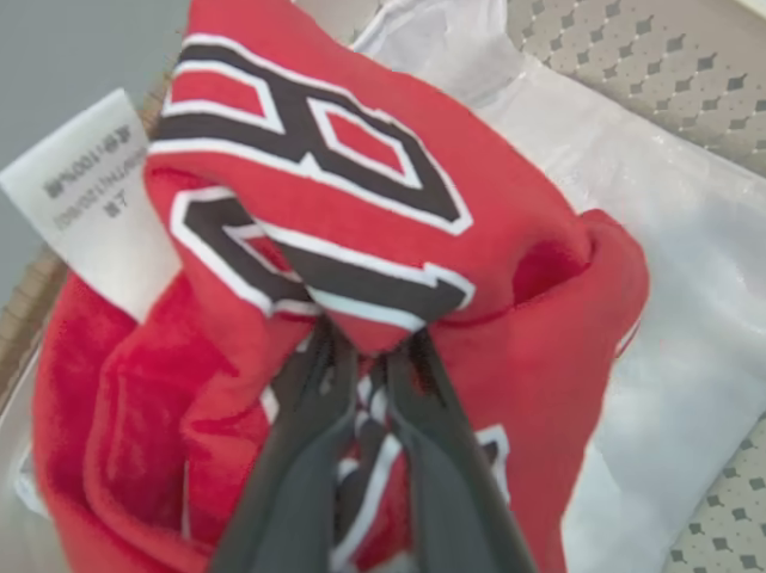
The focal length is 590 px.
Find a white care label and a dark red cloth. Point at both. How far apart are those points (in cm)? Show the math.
White care label: pixel (74, 189), depth: about 9.2 cm
Dark red cloth: pixel (350, 204), depth: about 9.1 cm
Offset across the image: about 4.4 cm
Depth offset = 9.2 - 9.1 = 0.1 cm
Straight-line distance = sqrt(offset across the image^2 + depth offset^2) = sqrt(4.4^2 + 0.1^2) = 4.4 cm
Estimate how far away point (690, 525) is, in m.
0.215
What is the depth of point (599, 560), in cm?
20.9
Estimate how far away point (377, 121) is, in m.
0.105
